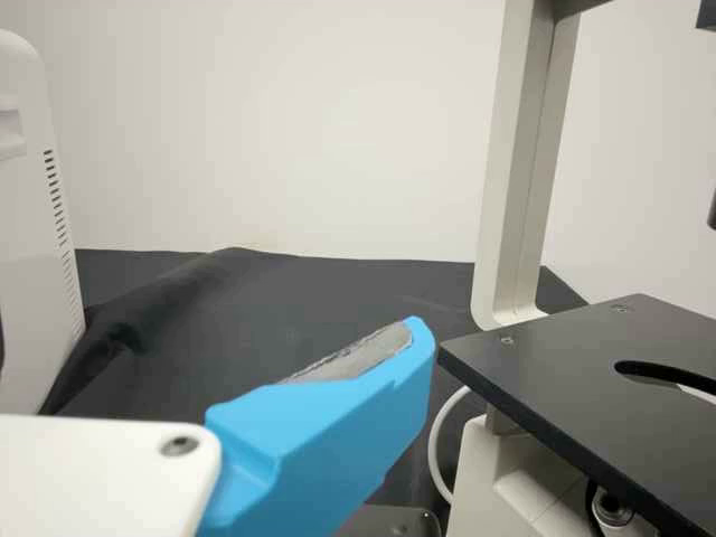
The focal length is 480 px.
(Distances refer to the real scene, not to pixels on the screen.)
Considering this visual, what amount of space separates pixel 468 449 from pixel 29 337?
0.41 metres

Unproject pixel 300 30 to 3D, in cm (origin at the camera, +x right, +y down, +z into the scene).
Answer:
(-11.1, -44.9, 93.2)

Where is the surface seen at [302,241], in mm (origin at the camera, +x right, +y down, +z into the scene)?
(-124, -58, 1069)

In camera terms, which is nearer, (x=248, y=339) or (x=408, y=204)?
(x=248, y=339)

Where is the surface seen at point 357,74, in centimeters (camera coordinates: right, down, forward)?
(-0.3, -37.5, 95.0)

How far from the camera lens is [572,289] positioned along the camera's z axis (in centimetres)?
94.3

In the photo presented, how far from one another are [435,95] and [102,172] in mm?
715

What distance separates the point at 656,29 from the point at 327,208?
26.95 inches

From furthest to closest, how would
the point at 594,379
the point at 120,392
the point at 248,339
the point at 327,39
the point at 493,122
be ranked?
the point at 327,39 > the point at 248,339 > the point at 120,392 > the point at 493,122 > the point at 594,379

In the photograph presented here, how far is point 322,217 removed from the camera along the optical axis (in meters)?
1.05

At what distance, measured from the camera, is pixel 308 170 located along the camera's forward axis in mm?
1019

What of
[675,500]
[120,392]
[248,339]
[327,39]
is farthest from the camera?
[327,39]

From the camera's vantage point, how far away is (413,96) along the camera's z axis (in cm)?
95.7

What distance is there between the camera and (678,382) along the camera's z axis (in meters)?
0.25

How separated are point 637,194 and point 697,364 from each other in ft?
2.69

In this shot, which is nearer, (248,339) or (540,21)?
(540,21)

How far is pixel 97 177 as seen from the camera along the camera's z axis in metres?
1.05

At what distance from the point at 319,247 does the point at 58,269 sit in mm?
581

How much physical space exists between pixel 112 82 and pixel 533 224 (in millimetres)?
959

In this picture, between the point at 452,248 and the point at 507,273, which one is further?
the point at 452,248

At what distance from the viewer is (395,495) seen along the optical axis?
0.41 meters

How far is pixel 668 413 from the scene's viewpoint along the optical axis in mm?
216

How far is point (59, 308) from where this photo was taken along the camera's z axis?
0.55 metres
